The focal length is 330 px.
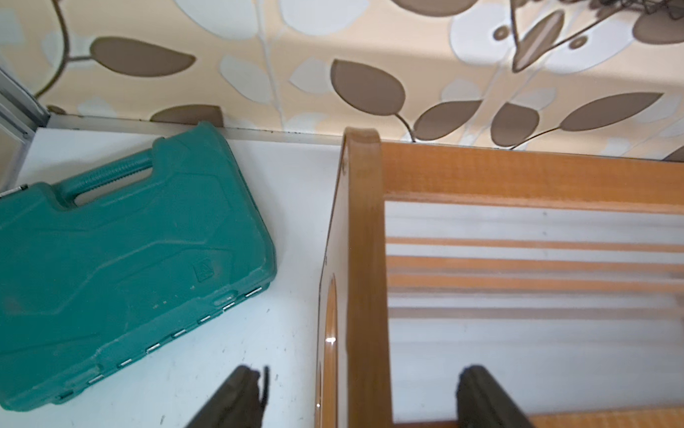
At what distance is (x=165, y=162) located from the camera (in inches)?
14.51

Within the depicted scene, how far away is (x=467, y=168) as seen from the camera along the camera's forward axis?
12.0 cm

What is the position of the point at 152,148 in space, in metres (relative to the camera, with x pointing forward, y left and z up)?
(0.375, 0.207, 0.068)

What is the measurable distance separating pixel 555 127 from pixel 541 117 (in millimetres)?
38

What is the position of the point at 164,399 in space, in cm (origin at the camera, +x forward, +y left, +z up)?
(34.6, 17.1, -16.8)

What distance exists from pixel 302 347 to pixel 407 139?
302 mm

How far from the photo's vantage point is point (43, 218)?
338 mm

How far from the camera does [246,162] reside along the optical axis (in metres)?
0.438

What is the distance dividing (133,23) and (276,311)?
310 millimetres

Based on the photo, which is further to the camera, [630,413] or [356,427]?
[630,413]

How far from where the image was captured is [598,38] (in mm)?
326

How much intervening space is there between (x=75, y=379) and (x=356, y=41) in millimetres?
385

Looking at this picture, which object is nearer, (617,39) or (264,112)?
(617,39)

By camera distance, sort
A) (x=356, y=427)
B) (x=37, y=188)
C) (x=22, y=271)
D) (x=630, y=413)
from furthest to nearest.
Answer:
(x=37, y=188) > (x=22, y=271) > (x=630, y=413) > (x=356, y=427)

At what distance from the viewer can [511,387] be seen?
0.370m

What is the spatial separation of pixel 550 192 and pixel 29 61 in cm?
52.0

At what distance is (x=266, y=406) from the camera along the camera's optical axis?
1.152 feet

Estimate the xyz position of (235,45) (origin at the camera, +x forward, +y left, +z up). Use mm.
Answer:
(348, 111, 166)

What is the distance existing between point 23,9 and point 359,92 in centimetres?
33.4

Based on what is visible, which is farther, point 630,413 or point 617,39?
point 617,39

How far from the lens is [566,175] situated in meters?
0.122

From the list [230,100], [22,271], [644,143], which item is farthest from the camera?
[644,143]

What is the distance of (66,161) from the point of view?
1.371 feet
